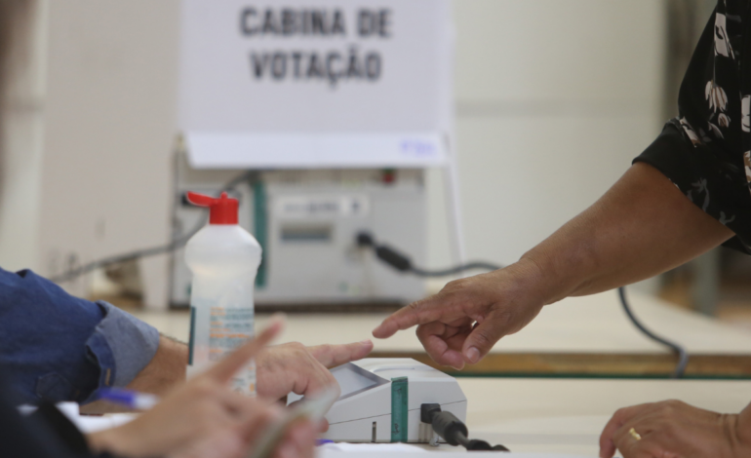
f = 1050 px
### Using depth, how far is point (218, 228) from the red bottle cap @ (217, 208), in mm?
23 mm

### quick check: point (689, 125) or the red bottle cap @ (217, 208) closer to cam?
The red bottle cap @ (217, 208)

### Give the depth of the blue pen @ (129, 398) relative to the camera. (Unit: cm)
96.9 cm

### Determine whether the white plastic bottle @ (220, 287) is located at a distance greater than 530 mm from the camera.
Yes

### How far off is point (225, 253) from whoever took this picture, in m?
1.116 m

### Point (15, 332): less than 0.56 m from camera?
No

